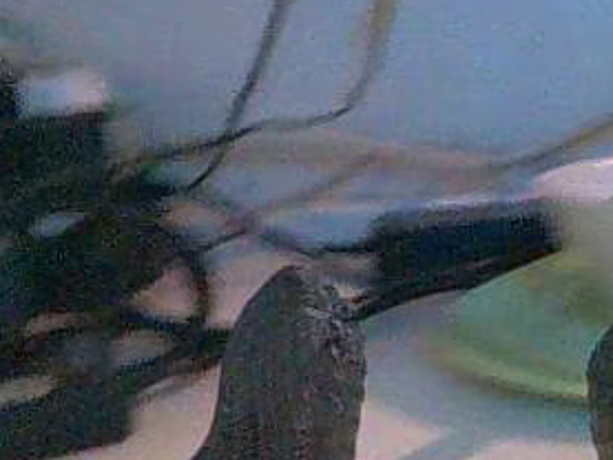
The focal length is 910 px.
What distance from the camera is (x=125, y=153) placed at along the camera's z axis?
571 mm

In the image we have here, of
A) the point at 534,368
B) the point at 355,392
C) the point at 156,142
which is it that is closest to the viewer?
the point at 355,392

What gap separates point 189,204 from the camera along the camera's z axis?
1.966 ft

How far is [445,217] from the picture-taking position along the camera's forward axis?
0.523 metres

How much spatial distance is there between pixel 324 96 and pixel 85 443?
0.296 m

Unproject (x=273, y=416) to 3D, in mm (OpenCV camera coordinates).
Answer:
(-3, 16, 76)

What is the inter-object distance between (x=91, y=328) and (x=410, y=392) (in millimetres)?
135

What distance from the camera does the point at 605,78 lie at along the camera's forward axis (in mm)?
526

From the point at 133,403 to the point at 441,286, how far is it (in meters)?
0.170

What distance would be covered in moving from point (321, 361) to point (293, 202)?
1.656 ft

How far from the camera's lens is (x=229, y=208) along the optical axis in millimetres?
595

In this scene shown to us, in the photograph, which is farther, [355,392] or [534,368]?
[534,368]

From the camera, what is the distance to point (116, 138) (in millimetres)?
564

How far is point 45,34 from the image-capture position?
24.57 inches

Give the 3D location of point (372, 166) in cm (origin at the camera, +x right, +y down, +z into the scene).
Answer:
(4.3, -3.9, 57.4)

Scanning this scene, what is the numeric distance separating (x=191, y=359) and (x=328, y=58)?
237 mm

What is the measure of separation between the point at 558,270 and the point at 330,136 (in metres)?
0.202

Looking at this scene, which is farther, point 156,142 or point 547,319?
point 156,142

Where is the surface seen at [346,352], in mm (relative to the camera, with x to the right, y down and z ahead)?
(4, 13, 96)

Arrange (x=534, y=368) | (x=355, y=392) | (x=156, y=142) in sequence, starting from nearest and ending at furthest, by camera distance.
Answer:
(x=355, y=392), (x=534, y=368), (x=156, y=142)

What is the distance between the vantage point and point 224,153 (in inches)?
23.58

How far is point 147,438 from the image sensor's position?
35.1 centimetres
